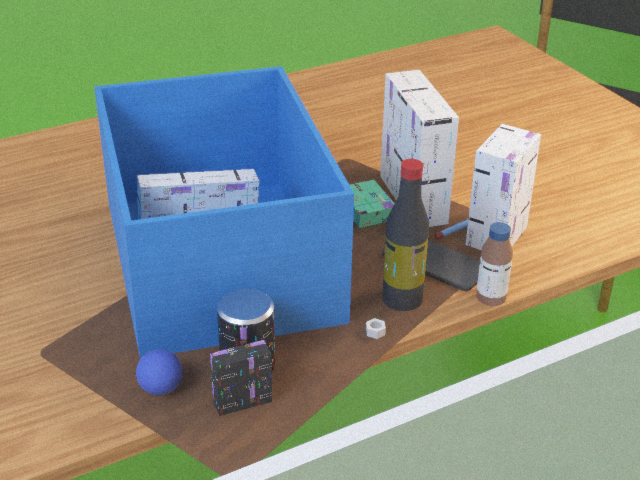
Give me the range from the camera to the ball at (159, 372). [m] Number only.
1.3
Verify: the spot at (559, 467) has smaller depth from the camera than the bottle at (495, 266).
yes
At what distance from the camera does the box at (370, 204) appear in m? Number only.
1.7
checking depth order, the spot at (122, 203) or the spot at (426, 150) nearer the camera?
spot at (122, 203)
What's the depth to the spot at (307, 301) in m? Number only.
1.4
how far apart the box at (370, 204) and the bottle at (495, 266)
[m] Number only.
0.3
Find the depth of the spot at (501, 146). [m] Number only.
1.6
